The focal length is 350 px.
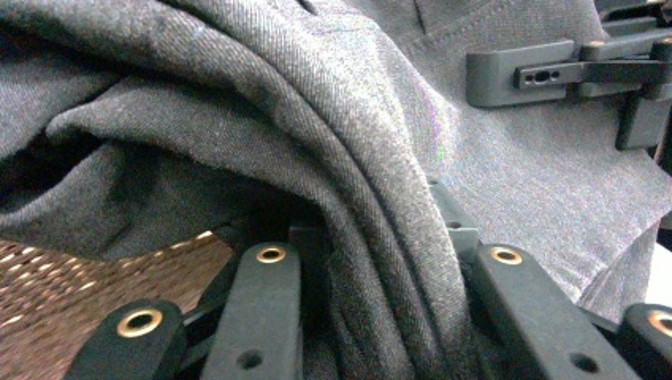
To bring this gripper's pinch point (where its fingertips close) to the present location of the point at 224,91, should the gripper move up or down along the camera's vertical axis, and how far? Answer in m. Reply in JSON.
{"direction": "up", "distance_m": 0.028}

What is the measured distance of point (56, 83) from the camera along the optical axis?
0.247ft

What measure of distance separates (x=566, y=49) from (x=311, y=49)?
119mm

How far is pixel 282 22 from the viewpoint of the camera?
64mm

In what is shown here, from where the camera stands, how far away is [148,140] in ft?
0.24

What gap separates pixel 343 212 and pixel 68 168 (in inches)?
2.64

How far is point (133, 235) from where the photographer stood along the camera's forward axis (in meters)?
0.09

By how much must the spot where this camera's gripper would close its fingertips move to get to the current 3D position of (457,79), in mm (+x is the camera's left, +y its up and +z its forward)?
(-44, 56, 37)

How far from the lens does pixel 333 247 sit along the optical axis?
0.239ft

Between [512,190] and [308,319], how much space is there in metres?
0.10

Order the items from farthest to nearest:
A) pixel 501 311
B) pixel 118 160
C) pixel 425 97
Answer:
pixel 425 97 → pixel 118 160 → pixel 501 311

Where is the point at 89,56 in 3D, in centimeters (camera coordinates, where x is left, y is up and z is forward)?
(5.4, 2.9, 7.5)

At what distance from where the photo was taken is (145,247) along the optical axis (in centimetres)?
9.2

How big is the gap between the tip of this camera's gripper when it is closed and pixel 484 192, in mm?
53

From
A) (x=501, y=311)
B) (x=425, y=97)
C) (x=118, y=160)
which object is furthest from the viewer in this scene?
(x=425, y=97)

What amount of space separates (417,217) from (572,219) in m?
0.11

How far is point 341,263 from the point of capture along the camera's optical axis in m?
0.07

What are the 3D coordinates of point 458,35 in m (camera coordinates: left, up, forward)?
(-0.053, 0.067, 0.147)

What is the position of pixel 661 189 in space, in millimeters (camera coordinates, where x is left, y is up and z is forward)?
(-145, 1, 153)

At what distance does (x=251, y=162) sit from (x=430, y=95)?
89 mm

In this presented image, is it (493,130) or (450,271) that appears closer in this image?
(450,271)

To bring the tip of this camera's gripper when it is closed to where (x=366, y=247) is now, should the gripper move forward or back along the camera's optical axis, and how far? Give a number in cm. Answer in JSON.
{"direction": "back", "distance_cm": 4.5}

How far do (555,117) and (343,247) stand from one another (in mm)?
138

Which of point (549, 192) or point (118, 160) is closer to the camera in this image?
point (118, 160)

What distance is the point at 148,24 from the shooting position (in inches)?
2.47

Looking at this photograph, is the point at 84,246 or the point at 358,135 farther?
the point at 84,246

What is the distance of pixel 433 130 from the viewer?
5.17 inches
